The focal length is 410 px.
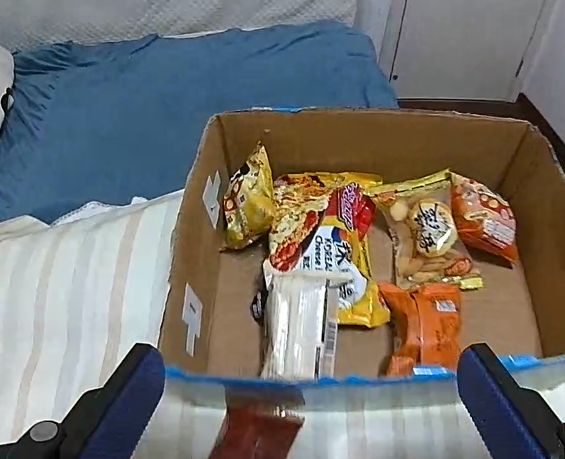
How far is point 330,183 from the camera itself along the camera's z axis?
0.409m

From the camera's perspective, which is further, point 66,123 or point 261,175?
point 66,123

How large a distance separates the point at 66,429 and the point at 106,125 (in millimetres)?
1136

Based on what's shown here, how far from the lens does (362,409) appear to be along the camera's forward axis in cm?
29.5

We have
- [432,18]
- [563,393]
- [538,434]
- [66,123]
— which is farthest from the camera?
[432,18]

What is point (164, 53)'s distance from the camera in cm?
127.7

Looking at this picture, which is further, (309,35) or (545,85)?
(545,85)

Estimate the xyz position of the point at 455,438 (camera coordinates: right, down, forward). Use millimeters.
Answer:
(141, 173, 281)

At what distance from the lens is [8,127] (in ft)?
3.400

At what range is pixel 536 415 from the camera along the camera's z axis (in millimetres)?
70

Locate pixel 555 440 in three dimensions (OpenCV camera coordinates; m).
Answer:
(0.055, 0.044, 0.061)

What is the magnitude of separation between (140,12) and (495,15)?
1.590 meters

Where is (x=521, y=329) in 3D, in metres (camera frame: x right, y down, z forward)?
(0.226, 0.096, 0.330)

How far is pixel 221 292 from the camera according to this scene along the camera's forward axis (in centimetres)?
37.7

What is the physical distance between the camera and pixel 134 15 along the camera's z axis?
130.7 centimetres

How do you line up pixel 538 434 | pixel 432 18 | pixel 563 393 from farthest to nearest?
1. pixel 432 18
2. pixel 563 393
3. pixel 538 434

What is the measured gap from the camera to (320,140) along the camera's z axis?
389 millimetres

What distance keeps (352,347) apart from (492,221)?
6.92 inches

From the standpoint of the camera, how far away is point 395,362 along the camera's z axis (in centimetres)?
30.5

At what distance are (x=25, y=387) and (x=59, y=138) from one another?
920 millimetres

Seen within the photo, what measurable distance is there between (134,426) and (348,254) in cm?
27.6

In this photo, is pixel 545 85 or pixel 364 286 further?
pixel 545 85

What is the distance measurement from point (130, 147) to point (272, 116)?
75.4cm
